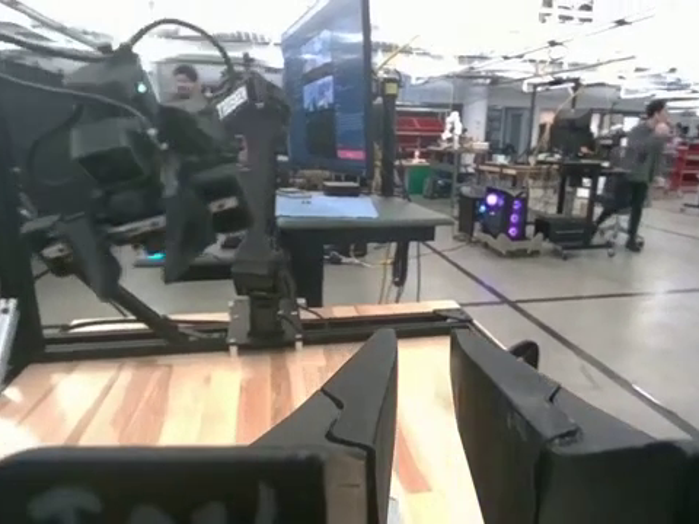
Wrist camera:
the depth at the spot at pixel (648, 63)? Roughly 5.38 m.
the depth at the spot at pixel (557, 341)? Roughly 2.88 m.
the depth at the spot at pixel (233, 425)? Roughly 0.60 m.
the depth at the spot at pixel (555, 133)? Roughly 4.69 m.
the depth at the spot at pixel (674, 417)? Roughly 2.11 m.
